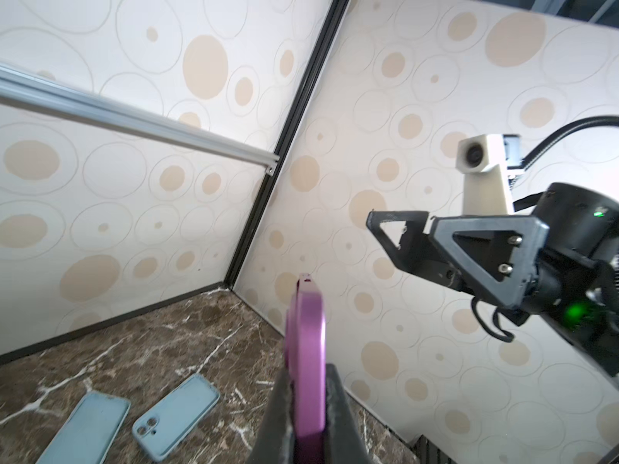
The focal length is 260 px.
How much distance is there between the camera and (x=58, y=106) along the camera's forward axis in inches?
13.16

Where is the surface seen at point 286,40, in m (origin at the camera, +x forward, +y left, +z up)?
(0.630, 0.057, 0.434)

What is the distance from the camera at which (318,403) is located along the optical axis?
65 millimetres

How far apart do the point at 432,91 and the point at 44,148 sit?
75.4cm

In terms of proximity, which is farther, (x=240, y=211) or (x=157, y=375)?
(x=240, y=211)

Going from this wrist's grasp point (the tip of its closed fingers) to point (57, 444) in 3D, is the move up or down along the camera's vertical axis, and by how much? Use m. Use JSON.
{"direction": "down", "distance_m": 0.235}

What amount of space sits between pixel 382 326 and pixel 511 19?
72.7 centimetres

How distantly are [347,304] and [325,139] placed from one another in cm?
45.8

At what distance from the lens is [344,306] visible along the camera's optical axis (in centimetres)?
77.6

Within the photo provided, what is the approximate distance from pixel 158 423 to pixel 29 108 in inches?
19.31

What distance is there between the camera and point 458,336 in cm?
65.3

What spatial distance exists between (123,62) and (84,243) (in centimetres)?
31.0

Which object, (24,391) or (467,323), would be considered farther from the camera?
(467,323)

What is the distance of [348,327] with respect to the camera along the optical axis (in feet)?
2.542

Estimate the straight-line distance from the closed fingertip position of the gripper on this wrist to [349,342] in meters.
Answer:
0.740

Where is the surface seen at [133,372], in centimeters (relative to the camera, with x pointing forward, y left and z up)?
(50.3, 34.5, -25.7)

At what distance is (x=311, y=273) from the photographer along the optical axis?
0.814 m

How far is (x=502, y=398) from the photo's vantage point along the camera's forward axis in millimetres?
624

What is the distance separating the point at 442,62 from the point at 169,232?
2.479 feet

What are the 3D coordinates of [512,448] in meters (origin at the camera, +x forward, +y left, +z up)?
(0.623, -0.478, -0.478)

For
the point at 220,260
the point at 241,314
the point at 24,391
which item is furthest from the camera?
the point at 220,260

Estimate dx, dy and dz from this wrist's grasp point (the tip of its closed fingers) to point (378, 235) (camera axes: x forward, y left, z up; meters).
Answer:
(0.171, -0.072, 0.047)

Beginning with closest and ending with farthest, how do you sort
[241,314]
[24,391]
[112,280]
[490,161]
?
[490,161], [24,391], [112,280], [241,314]

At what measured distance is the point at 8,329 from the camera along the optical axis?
0.443 metres

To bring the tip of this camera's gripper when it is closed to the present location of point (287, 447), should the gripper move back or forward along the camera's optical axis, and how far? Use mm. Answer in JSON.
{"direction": "back", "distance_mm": 33}

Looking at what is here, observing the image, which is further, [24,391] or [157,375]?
[157,375]

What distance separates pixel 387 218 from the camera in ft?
0.878
